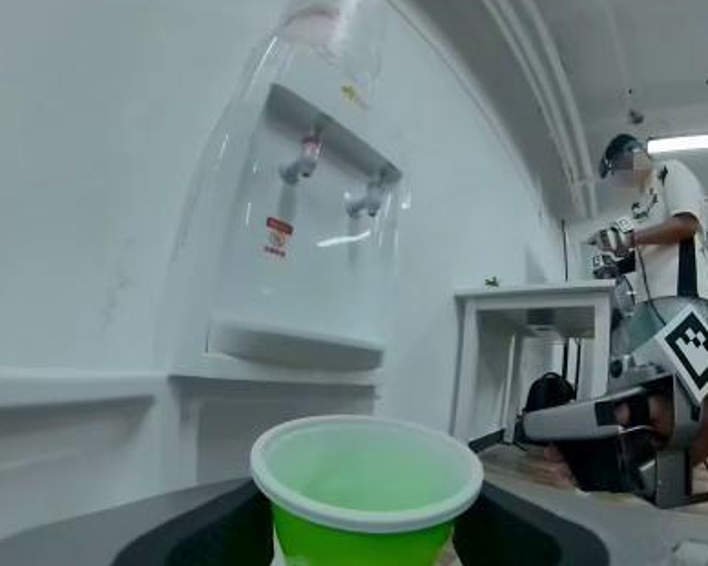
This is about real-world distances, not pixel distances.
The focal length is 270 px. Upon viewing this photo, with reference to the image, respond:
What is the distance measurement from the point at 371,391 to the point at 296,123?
40.7 cm

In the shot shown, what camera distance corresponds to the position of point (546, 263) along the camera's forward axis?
8.705 ft

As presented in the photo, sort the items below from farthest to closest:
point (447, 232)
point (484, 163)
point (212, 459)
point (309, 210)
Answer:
point (484, 163), point (447, 232), point (309, 210), point (212, 459)

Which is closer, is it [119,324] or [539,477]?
[119,324]

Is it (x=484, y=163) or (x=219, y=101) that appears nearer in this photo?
(x=219, y=101)

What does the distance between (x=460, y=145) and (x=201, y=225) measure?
5.002 feet

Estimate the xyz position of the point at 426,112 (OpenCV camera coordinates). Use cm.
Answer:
(31.8, -79.6, 118.4)

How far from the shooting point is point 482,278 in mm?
1362

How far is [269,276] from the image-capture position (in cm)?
31.3

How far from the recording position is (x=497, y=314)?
3.729ft

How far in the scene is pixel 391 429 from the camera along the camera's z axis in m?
0.103

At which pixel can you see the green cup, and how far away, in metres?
[365,534], 0.055 metres

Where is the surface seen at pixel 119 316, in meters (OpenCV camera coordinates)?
(-0.395, 0.041, 0.387)

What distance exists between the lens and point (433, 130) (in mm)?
1204

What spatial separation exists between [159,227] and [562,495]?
1.971 ft

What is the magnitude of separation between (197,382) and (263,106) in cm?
31.7

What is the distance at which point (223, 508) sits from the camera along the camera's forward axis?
2.44 inches

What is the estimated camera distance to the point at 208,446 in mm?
247
